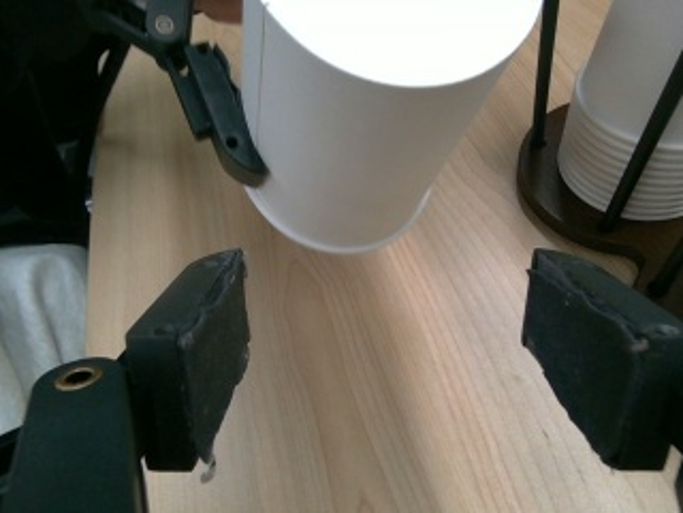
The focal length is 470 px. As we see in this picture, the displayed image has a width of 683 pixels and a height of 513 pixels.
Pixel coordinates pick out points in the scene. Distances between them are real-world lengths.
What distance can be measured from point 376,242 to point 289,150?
5.4cm

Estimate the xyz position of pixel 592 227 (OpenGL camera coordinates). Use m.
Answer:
(0.123, 0.014, -0.225)

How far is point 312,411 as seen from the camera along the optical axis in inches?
8.50

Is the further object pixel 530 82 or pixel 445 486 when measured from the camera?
pixel 530 82

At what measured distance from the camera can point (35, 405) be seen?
0.197ft

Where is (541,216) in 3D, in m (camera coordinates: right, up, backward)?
(0.106, 0.021, -0.243)

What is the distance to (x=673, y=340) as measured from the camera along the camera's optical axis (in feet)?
0.21

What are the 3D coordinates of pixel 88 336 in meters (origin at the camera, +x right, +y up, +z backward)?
(-0.145, -0.046, -0.267)

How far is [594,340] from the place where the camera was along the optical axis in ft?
0.24

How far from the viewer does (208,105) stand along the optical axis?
138mm

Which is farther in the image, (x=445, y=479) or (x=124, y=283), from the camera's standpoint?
(x=124, y=283)

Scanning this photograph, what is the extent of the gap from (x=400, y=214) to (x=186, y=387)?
0.314 feet

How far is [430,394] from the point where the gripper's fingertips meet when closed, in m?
0.12

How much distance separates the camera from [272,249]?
27.4 cm

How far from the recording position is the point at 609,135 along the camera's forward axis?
0.20 metres

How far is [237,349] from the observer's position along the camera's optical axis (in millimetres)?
87

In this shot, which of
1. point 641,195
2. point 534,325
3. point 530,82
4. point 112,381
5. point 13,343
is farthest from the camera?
point 530,82

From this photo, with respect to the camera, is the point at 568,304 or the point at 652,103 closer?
the point at 568,304

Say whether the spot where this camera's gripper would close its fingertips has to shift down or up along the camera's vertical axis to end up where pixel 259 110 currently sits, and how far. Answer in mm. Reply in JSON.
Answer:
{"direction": "up", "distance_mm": 44}

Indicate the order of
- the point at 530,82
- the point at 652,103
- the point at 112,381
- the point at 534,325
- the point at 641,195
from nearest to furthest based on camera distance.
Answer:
the point at 112,381
the point at 534,325
the point at 652,103
the point at 641,195
the point at 530,82

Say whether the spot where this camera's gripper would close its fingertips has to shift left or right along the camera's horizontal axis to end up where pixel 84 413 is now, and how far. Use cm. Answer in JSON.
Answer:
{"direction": "left", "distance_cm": 4.3}

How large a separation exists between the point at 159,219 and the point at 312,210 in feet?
0.65

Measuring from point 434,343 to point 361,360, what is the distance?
0.04 meters

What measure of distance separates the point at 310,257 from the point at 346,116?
17.1cm

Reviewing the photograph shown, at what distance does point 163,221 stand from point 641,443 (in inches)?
11.44

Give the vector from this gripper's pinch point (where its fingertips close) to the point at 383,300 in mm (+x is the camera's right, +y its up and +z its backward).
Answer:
(11, -16, -127)

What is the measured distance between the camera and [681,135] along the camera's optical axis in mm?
179
